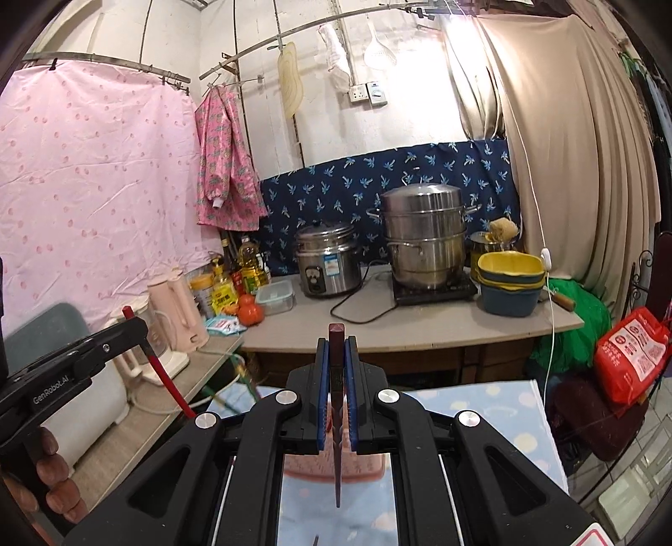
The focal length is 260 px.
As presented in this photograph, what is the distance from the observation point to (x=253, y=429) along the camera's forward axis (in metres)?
0.062

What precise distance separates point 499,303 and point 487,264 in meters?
0.140

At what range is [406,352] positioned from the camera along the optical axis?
0.757 meters

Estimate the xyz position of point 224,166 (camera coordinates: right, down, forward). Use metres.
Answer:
(-0.497, -0.505, 0.981)

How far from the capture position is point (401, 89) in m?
0.964

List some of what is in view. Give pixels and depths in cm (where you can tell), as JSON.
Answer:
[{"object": "blue dotted tablecloth", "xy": [496, 416], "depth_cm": 38.4}, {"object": "dark brown chopstick", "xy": [337, 454]}]

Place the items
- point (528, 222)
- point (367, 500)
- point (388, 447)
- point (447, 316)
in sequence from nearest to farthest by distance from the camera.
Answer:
point (388, 447) < point (367, 500) < point (447, 316) < point (528, 222)

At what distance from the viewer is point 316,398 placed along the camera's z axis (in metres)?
0.081

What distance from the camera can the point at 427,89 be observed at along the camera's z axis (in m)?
0.936

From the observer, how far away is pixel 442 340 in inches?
24.59

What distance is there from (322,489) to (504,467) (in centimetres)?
41.1

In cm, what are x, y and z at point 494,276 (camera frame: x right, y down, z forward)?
(42.8, -1.6, 61.9)

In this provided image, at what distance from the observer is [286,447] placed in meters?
0.065

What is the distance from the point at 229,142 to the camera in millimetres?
991

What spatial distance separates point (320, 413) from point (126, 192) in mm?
1050

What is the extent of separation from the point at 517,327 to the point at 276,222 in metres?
1.119

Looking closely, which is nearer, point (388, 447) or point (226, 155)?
point (388, 447)

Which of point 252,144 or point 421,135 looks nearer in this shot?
point 421,135
